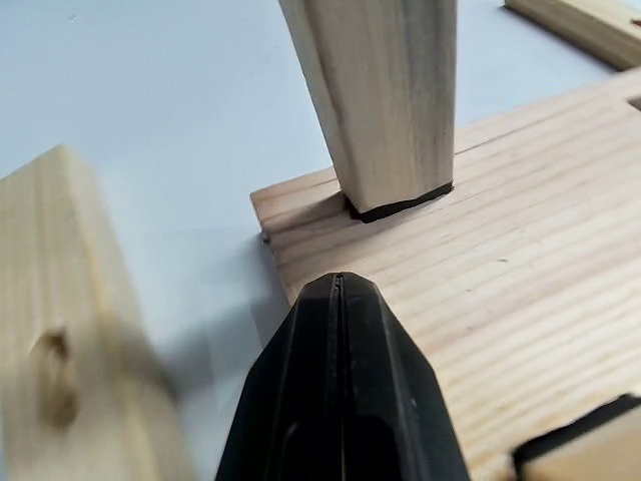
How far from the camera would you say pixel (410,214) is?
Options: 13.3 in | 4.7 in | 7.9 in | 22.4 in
4.7 in
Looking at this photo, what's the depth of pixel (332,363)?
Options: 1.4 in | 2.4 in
2.4 in
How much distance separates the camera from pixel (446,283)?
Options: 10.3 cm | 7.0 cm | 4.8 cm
10.3 cm
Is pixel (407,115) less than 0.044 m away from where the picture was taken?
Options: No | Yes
No
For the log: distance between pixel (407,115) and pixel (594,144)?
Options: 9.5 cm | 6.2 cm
9.5 cm
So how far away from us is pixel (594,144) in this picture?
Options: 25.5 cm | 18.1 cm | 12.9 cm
12.9 cm
